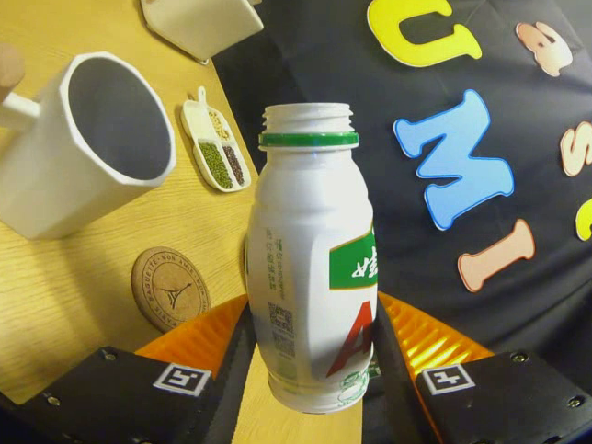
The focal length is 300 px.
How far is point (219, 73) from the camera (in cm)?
75.6
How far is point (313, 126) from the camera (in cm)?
9.9
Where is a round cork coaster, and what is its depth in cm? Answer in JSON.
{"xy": [170, 293], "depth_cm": 19.3}
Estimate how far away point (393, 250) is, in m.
0.800
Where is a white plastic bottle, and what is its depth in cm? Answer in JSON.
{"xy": [309, 235], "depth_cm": 9.6}
